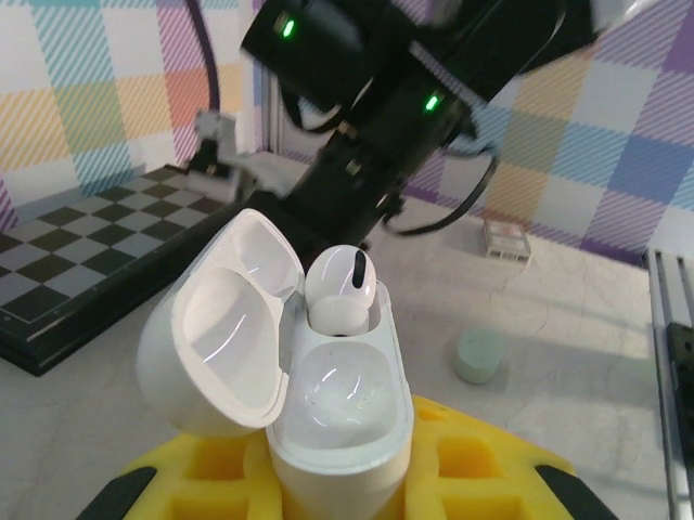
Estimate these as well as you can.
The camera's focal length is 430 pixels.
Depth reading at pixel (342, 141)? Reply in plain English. I'd say 247mm.
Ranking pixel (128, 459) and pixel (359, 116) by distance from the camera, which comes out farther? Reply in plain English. Pixel (128, 459).
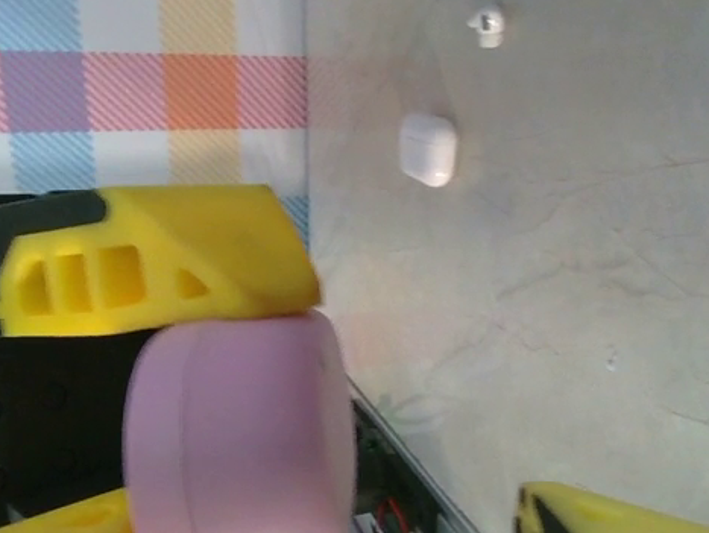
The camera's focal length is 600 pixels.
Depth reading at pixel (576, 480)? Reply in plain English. I'd say 303mm.
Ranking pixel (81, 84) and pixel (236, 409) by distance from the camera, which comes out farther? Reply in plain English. Pixel (81, 84).
